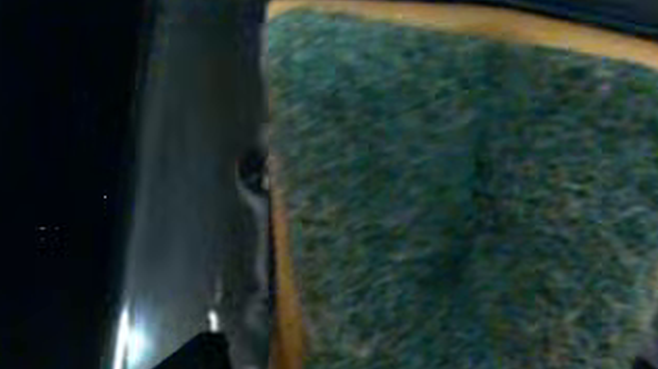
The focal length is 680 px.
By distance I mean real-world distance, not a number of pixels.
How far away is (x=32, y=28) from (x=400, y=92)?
0.043 meters

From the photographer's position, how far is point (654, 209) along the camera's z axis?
0.074m

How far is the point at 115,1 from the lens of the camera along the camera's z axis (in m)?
0.094

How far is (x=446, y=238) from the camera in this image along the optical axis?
0.256ft

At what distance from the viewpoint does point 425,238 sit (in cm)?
7.8

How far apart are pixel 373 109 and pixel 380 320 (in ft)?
0.080

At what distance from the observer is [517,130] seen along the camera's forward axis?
76 mm

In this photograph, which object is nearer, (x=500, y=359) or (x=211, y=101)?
(x=500, y=359)

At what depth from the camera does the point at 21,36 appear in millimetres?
79

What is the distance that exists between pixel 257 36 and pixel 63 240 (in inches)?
1.52

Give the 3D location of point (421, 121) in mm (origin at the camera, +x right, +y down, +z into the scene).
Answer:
(11, -7, 77)

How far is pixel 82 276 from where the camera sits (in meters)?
0.103

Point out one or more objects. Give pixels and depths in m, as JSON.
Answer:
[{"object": "sponge", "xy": [486, 257], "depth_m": 0.077}]

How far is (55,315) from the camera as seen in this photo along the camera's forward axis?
98mm

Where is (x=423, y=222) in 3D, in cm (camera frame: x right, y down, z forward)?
(1.1, 0.4, 7.8)

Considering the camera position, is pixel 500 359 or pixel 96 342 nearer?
pixel 500 359

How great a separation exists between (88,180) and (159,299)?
0.93 inches
